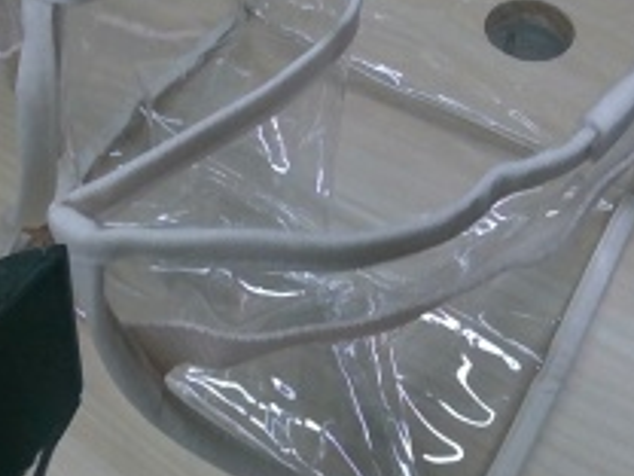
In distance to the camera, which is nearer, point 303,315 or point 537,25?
point 303,315

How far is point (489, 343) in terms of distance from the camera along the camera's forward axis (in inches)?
11.31

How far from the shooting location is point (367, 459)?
268mm

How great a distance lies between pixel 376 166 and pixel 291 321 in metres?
0.092

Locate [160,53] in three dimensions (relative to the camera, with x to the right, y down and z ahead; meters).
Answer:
(-0.091, -0.107, 0.381)

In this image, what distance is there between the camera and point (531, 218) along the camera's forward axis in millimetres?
316

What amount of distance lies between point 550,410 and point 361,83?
19.3 centimetres

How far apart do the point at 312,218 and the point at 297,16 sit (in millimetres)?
136

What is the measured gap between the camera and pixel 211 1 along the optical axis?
399mm

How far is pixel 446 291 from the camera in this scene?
0.300 metres

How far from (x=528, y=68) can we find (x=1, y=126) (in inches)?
11.45

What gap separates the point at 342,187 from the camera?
12.92 inches

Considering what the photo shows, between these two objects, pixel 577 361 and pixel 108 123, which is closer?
pixel 577 361

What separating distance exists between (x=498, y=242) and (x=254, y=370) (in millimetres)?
127

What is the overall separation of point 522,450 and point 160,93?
257mm

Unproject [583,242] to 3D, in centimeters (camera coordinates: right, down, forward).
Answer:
(12.5, 0.2, 30.8)

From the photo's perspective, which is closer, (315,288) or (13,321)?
(13,321)

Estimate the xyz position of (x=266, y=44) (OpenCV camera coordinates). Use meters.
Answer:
(-0.029, -0.111, 0.377)

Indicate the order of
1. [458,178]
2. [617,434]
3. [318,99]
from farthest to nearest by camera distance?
[318,99] > [458,178] > [617,434]

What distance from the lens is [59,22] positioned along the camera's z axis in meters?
0.165

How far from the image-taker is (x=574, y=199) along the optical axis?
1.049 feet

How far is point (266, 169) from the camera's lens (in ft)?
1.103

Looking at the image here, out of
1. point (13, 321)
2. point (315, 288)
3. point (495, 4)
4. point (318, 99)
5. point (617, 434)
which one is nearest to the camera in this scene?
point (13, 321)
